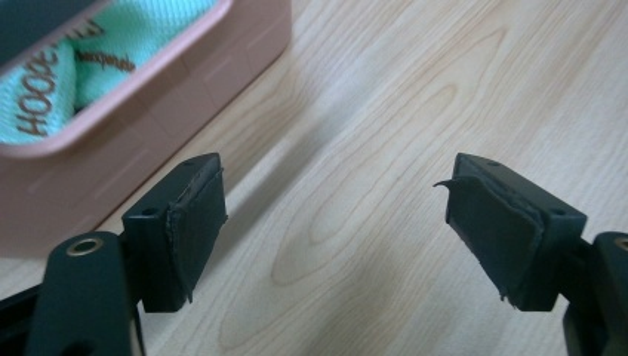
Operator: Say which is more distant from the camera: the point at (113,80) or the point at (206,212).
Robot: the point at (113,80)
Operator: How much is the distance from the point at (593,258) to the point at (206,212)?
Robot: 0.091 m
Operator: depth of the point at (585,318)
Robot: 0.065 m
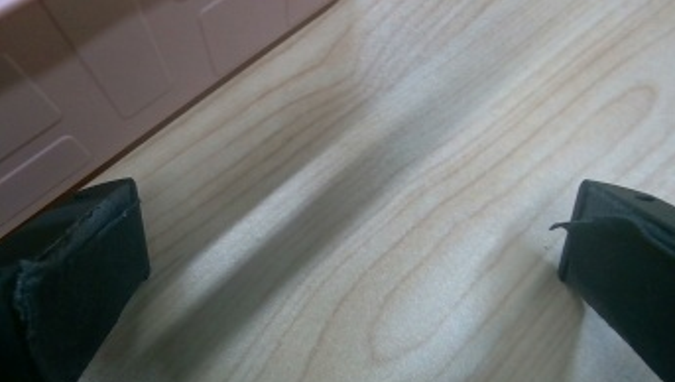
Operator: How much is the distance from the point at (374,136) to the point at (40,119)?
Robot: 0.072 m
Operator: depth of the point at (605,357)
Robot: 0.090 m
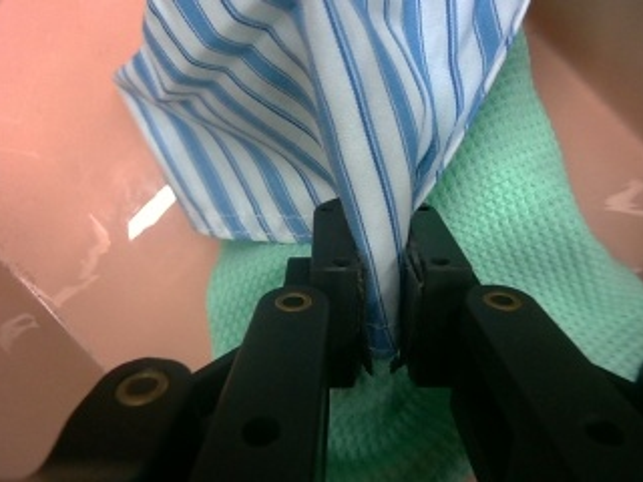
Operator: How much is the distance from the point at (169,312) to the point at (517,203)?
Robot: 0.115 m
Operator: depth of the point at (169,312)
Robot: 0.151 m
